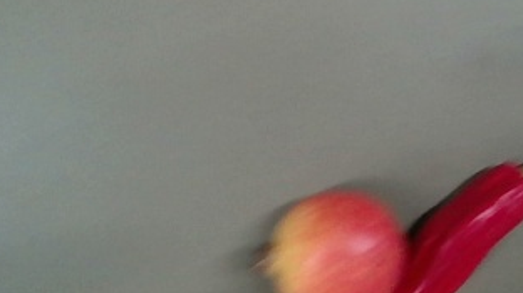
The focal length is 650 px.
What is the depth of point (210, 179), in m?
0.41
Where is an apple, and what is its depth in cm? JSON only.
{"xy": [332, 262], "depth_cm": 35.5}
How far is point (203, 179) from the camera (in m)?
0.41
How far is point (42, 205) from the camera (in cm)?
39.8
